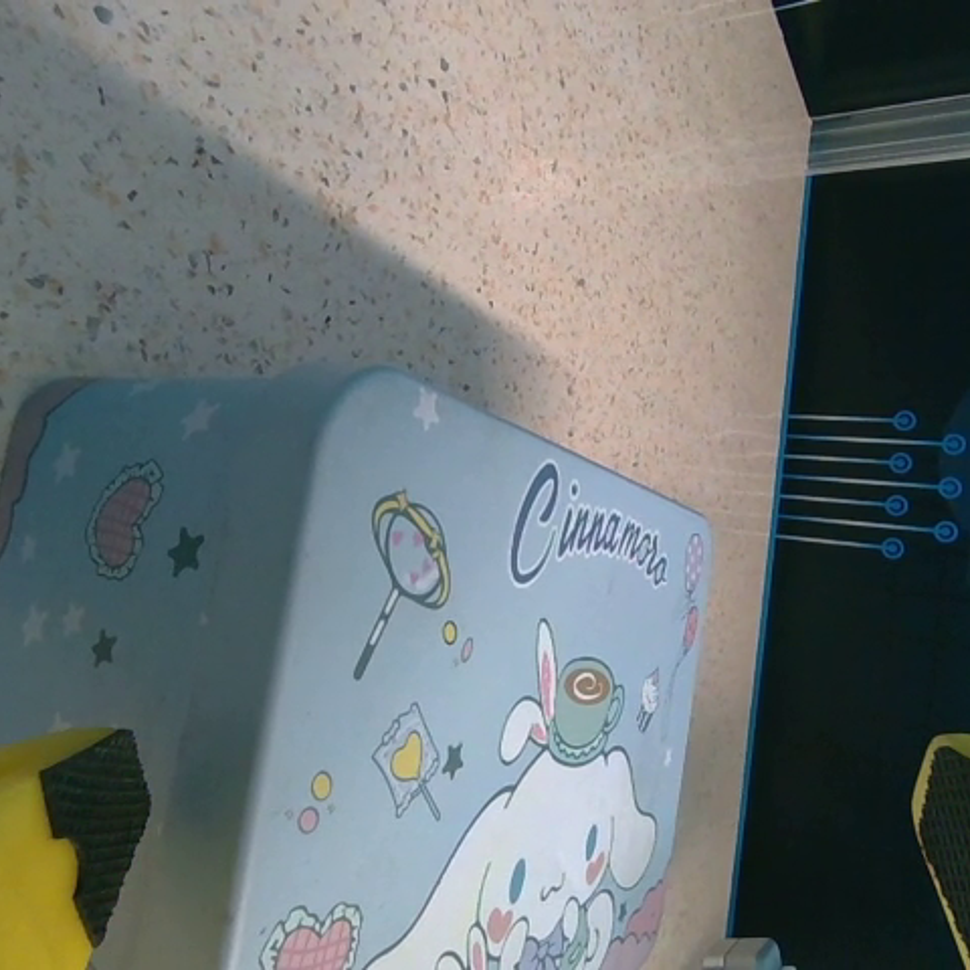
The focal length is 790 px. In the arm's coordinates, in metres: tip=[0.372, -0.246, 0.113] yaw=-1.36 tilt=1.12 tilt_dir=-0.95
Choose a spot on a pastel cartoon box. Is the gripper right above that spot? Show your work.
Pastel cartoon box: at (389, 637)
Where the gripper would land: (355, 729)
Gap right in the image ≈ 0.008 m
Gap up in the image ≈ 0.012 m
Image right, in the arm's axes = (cos(yaw), sin(yaw)) = (cos(-1.36), sin(-1.36)) = (0.209, -0.978)
Image up, in the arm's axes = (-sin(yaw), cos(yaw)) = (0.978, 0.209)
Move = gap right · image right + gap up · image up = 0.008 · (0.209, -0.978) + 0.012 · (0.978, 0.209) = (0.013, -0.005) m
New position = tip + move = (0.372, -0.246) + (0.013, -0.005) = (0.385, -0.251) m
Distance to move = √(0.013² + (-0.005)²) = 0.014 m
Lined up (within 0.02 m)? 0.014 < 0.02, so yes
